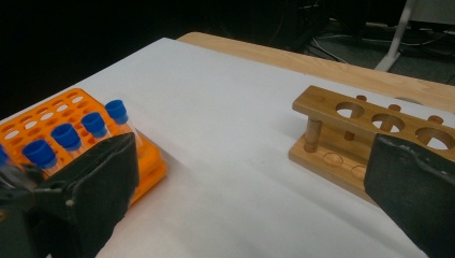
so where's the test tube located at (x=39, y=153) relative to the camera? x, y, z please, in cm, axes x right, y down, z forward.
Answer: (-13.8, 1.8, 17.0)
